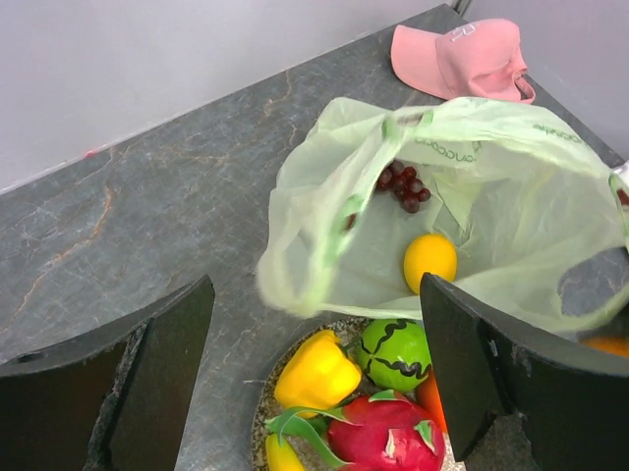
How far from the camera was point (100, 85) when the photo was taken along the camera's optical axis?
46.0cm

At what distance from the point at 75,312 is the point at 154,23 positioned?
0.348 meters

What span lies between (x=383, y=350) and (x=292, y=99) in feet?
1.393

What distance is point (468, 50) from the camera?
62.2 centimetres

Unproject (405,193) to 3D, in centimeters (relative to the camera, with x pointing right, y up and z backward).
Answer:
(12.0, 6.0, -54.2)

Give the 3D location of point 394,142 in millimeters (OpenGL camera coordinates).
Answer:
(63, 79, -325)

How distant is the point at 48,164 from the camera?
495 millimetres

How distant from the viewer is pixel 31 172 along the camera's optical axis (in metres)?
0.488

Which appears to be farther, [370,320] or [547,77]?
[547,77]

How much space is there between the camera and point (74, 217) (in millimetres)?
483

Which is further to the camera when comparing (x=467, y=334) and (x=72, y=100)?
(x=72, y=100)

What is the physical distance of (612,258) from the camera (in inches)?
23.58

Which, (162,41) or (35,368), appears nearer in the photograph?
(35,368)

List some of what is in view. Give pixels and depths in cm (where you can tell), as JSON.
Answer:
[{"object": "round yellow fruit", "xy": [429, 260], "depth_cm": 48.3}, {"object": "plastic bag", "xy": [510, 212]}, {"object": "grapes", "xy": [403, 183], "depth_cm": 53.6}, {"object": "pink cap", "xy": [462, 59], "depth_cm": 62.5}, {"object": "lumpy yellow fruit", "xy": [315, 371], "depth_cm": 38.2}]

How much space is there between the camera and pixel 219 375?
17.18 inches

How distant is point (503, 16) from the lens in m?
0.774

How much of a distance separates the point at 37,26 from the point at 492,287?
0.526 meters

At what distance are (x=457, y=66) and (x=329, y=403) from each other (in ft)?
1.831
